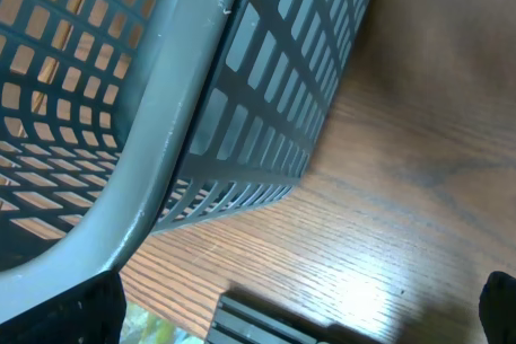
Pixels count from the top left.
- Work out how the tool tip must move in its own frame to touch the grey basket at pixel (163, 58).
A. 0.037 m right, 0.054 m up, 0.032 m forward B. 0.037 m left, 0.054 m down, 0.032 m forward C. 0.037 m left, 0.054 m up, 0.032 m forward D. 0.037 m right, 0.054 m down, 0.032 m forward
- C.
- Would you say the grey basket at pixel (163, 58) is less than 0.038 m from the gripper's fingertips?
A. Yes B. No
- B.
